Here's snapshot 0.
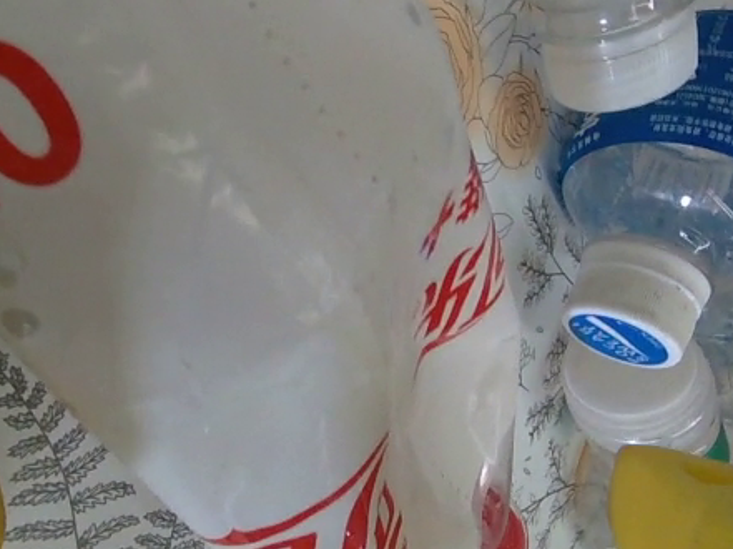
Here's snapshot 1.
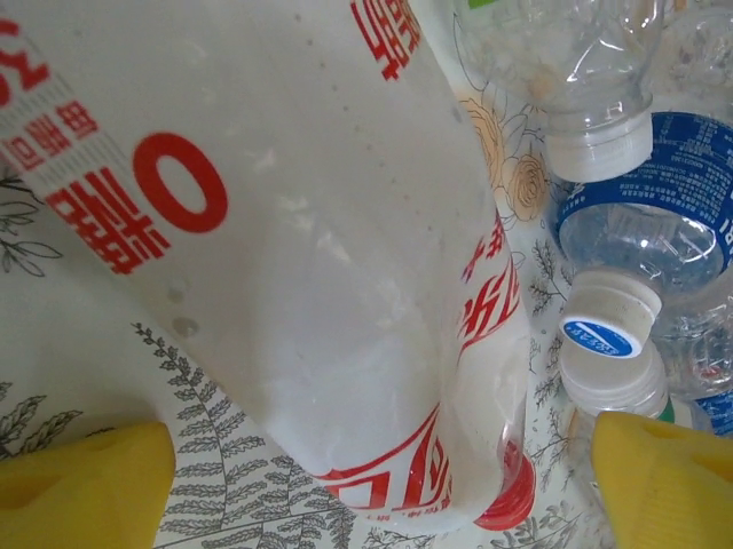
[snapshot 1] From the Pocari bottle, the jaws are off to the left as seen in the photo.
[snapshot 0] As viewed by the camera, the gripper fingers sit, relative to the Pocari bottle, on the left.
